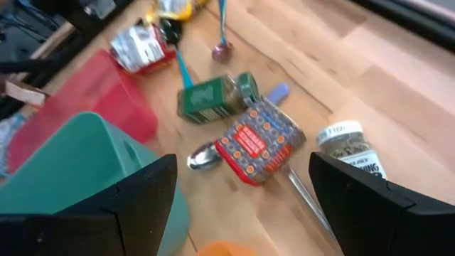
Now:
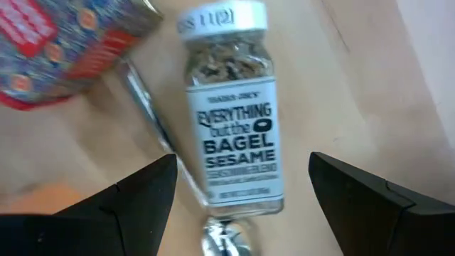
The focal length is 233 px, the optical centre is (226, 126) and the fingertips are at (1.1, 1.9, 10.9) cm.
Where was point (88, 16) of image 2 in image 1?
[280, 137]
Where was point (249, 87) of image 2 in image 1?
[361, 157]
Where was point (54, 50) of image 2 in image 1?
[265, 153]
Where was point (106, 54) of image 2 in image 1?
[282, 157]
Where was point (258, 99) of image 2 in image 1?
[368, 162]
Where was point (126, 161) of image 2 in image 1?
[286, 226]
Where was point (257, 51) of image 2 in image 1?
[360, 141]
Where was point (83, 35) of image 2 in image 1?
[277, 146]
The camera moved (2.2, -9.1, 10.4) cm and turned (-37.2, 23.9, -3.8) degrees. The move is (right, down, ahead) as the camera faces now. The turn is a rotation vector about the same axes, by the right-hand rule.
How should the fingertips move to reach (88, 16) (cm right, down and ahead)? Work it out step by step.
Match in image 1: (280, 137)
Lens distortion: small
Without the rotation = (280, 137) rotated by (37.2, -23.9, 3.8) degrees = (183, -35)
Parallax in x = 183 - 88 = 95 px
Pixels from centre = 183 - 226 = -43 px
Depth = (focal length * move right - pixels from centre * move ahead) / parallax = (233 * 2.2 - (-43) * 10.4) / 95 = (512.6 - (-447.2)) / 95 = 959.8 / 95 = 10.1 cm
Right of the camera ~ -6.1 cm
Down from the camera ~ -4.9 cm
Offset = (right, down, depth) - fingertips = (-6.1, -4.9, 10.1) - (1.1, 1.9, 10.9) = (-7.2, -6.8, -0.8) cm
Between the fingers? no
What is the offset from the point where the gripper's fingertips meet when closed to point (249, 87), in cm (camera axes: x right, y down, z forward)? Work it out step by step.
Match in image 1: (361, 157)
Lens distortion: small
Without the rotation = (361, 157) rotated by (37.2, -23.9, 3.8) degrees = (260, 5)
Parallax in y = 5 - 87 = -82 px
Pixels from centre = 5 - 126 = -121 px
Depth = (focal length * move down - pixels from centre * move ahead) / parallax = (233 * (-9.1) - (-121) * 10.4) / (-82) = (-2120.3 - (-1258.4)) / (-82) = -861.9 / (-82) = 10.5 cm
Right of the camera = (x - centre x) * depth / focal length = (249 - 226) * 10.5 / 233 = 1.0 cm
Down from the camera = (y - centre y) * depth / focal length = (87 - 126) * 10.5 / 233 = -1.8 cm
Offset = (right, down, depth) - fingertips = (1.0, -1.8, 10.5) - (1.1, 1.9, 10.9) = (-0.1, -3.7, -0.4) cm
Between the fingers? no
